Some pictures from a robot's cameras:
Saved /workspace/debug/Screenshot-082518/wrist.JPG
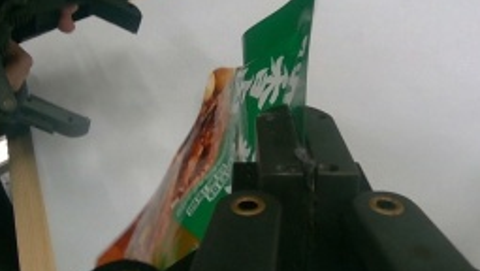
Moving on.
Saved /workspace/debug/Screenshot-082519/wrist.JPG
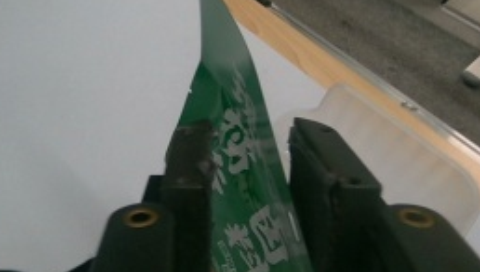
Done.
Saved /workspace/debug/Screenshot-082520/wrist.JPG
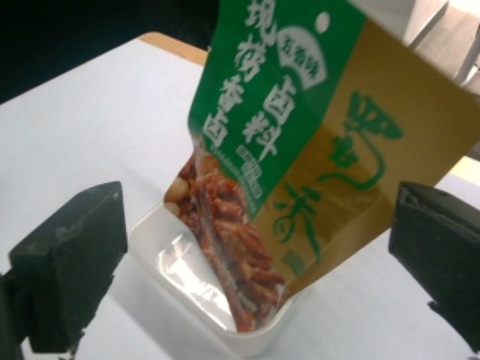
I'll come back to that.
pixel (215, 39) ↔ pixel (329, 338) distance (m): 0.23
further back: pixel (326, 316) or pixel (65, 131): pixel (65, 131)
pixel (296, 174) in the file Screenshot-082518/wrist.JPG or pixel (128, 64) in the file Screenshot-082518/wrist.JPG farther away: pixel (128, 64) in the file Screenshot-082518/wrist.JPG
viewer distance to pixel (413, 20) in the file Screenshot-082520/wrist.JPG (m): 1.48
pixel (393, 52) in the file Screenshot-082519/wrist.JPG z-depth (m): 1.40
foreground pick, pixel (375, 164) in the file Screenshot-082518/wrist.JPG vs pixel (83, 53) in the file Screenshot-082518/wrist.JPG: pixel (375, 164) in the file Screenshot-082518/wrist.JPG
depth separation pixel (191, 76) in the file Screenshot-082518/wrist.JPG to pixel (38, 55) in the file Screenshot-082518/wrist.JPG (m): 0.06
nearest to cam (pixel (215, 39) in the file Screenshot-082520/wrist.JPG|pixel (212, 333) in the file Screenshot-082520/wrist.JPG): pixel (215, 39) in the file Screenshot-082520/wrist.JPG
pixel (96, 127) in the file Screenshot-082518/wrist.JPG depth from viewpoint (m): 0.34
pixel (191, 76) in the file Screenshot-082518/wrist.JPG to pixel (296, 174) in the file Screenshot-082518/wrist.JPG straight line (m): 0.29
